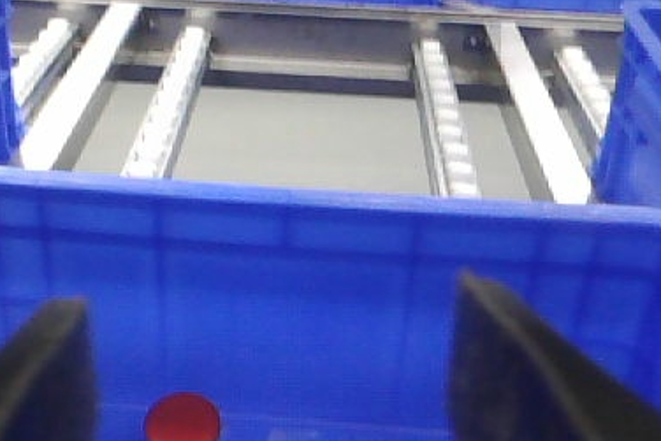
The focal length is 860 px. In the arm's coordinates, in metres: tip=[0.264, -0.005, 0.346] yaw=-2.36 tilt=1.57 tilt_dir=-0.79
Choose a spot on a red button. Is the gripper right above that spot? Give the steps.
Red button: at (181, 431)
Where the gripper would land: below the image
Offset right in the image ~ -0.035 m
Offset up in the image ~ 0.252 m
Image right, in the arm's axes = (cos(yaw), sin(yaw)) = (cos(-2.36), sin(-2.36)) = (-0.710, -0.704)
Image up, in the arm's axes = (-sin(yaw), cos(yaw)) = (0.704, -0.710)
Move = offset right * image right + offset up * image up = -0.035 * (-0.710, -0.704) + 0.252 * (0.704, -0.710) = (0.202, -0.154) m
Target = tip + move = (0.264, -0.005) + (0.202, -0.154) = (0.466, -0.159) m
Distance to move = sqrt(0.202**2 + (-0.154)**2) = 0.254 m
Lined up (within 0.02 m)? 0.254 >= 0.02, so no
